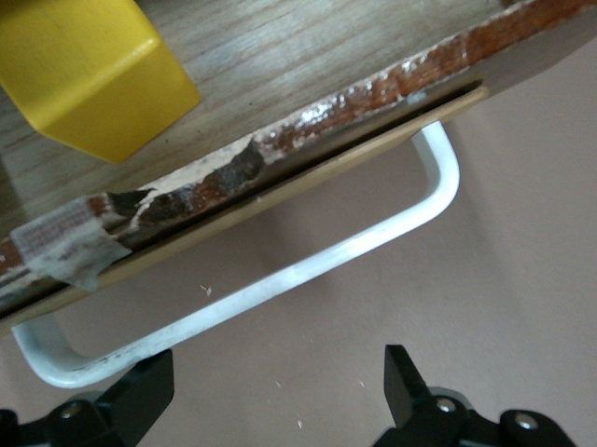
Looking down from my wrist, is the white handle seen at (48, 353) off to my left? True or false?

true

